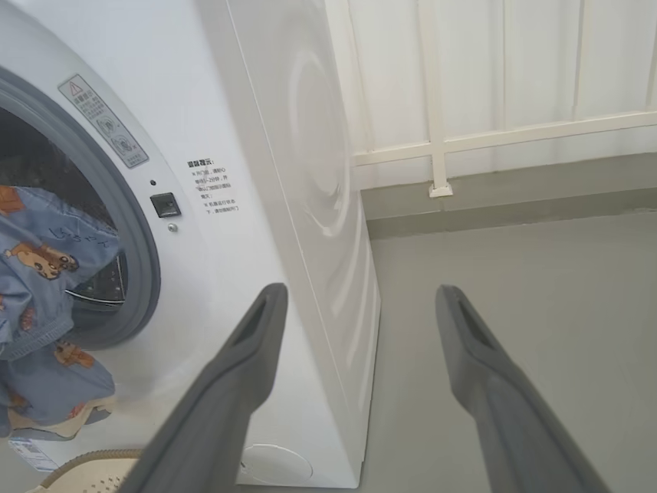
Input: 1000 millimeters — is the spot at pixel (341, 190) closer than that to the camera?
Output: Yep.
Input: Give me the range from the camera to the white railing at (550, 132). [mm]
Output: 964 millimeters.
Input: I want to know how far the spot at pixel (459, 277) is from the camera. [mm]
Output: 853 millimeters.
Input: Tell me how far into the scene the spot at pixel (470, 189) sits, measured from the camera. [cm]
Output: 110.4 centimeters.
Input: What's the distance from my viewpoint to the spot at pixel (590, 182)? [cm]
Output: 96.9 centimeters.
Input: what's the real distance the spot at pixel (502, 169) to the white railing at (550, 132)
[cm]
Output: 18.9 centimeters.
